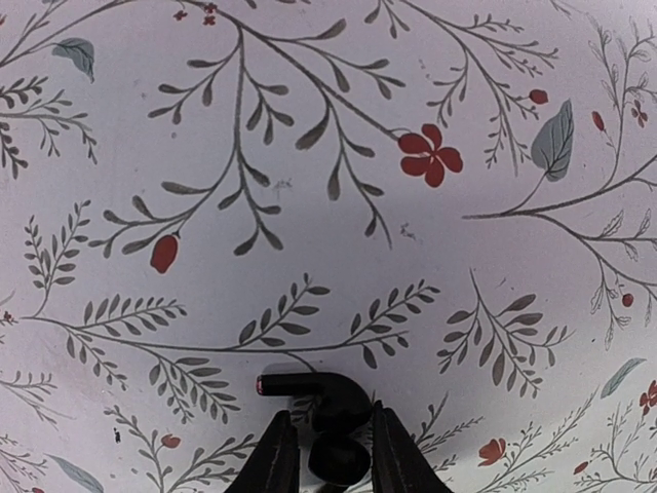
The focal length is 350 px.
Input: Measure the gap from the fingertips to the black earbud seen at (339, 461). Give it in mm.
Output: 13
